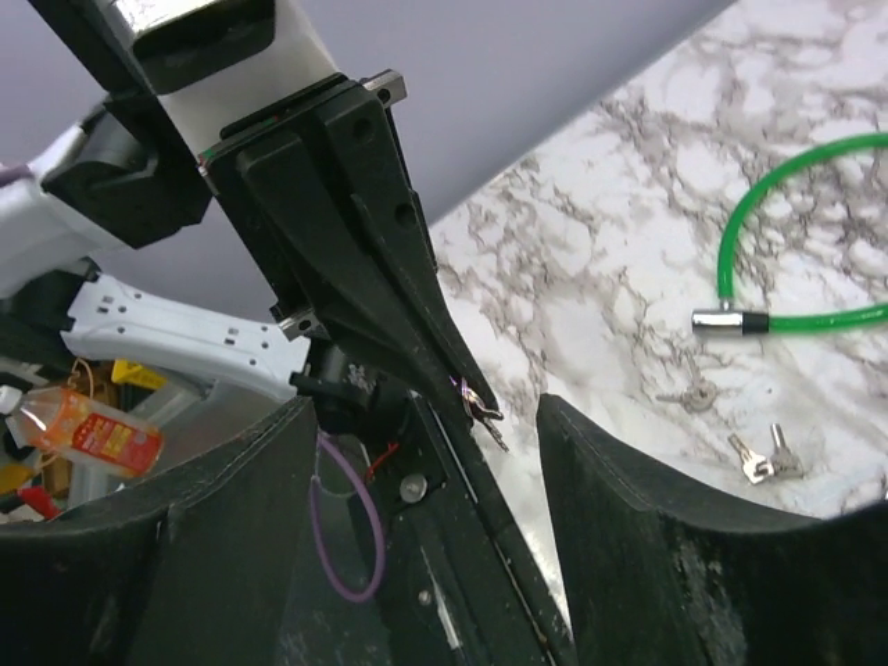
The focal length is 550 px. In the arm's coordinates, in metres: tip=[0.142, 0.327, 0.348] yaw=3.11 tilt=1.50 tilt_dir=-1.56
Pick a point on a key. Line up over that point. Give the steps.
Key: pixel (756, 468)
Going straight down, the gripper lands at: (658, 602)
Offset right in the picture ~ 0.091 m
Offset up in the picture ~ 0.082 m
Picture right, in the arm's axes = (cos(yaw), sin(yaw)) = (cos(3.11), sin(3.11)) = (-1.000, 0.032)
Picture up, in the arm's axes = (-sin(yaw), cos(yaw)) = (-0.032, -1.000)
Move = offset right * picture right + offset up * picture up = 0.091 * (-1.000, 0.032) + 0.082 * (-0.032, -1.000) = (-0.094, -0.079) m
Goal = tip + move = (0.142, 0.327) + (-0.094, -0.079) = (0.048, 0.248) m
Distance to move = sqrt((-0.094)**2 + (-0.079)**2) = 0.123 m
Lined up before moving (within 0.02 m)? 0.123 >= 0.02, so no
